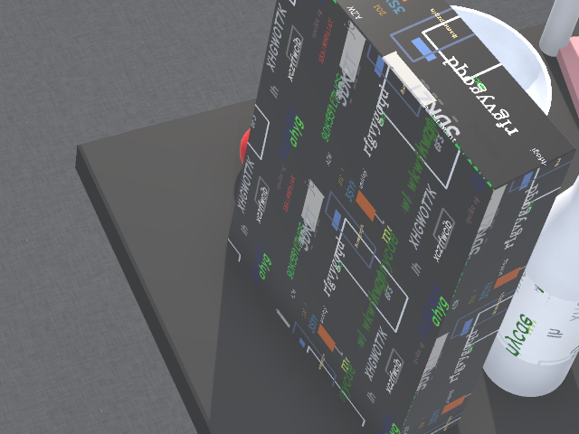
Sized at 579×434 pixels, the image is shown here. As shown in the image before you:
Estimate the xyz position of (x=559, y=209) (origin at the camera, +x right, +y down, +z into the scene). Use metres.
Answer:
(0.158, -0.005, 1.129)

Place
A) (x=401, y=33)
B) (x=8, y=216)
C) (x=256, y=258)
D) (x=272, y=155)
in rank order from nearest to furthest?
(x=401, y=33) < (x=272, y=155) < (x=256, y=258) < (x=8, y=216)

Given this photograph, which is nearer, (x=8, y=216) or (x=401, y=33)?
(x=401, y=33)

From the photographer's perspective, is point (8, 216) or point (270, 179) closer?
point (270, 179)

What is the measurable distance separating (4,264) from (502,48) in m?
0.839

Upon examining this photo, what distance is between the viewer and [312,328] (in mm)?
1222

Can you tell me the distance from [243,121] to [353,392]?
0.236 m

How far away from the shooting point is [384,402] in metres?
1.178

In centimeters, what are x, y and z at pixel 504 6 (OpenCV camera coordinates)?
(26.5, -26.0, 237.5)

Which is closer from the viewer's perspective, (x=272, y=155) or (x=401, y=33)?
(x=401, y=33)

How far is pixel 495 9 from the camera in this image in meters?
2.370

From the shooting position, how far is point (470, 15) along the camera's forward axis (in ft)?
4.480

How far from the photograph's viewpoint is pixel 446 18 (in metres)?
1.035

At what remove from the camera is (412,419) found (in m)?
1.171

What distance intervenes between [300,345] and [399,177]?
0.230 m

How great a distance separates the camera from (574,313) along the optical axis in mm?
1168

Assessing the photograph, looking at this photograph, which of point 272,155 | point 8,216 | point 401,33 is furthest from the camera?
point 8,216

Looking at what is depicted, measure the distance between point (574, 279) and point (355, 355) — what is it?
144 millimetres

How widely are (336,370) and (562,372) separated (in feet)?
0.481

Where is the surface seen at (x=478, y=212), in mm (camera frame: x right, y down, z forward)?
(97, -2, 994)

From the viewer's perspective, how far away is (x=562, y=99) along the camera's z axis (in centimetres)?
140.1

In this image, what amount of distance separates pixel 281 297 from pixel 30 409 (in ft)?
2.536

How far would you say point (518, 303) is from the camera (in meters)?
1.184
